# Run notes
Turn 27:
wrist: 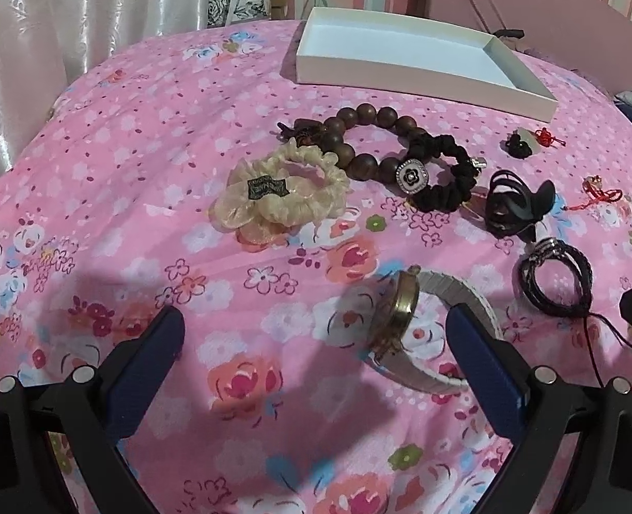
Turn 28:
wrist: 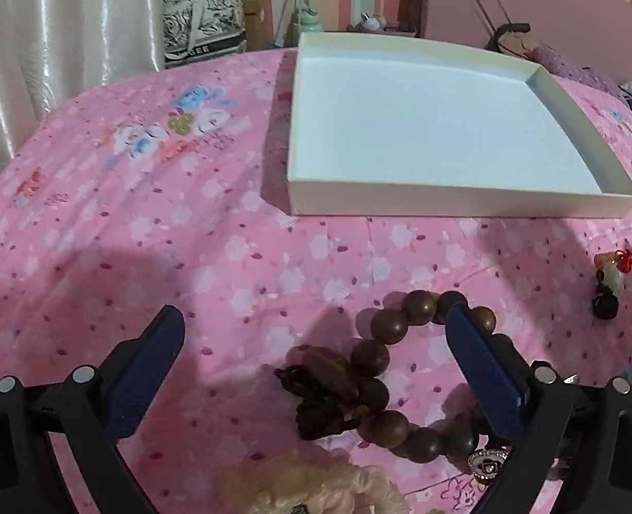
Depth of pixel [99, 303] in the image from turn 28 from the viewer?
16cm
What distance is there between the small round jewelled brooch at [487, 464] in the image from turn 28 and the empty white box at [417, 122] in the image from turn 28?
27cm
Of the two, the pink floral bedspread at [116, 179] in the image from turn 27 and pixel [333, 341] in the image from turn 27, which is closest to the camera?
Pixel [333, 341] in the image from turn 27
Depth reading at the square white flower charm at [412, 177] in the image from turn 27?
21cm
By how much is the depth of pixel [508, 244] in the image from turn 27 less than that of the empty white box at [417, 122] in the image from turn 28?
6cm
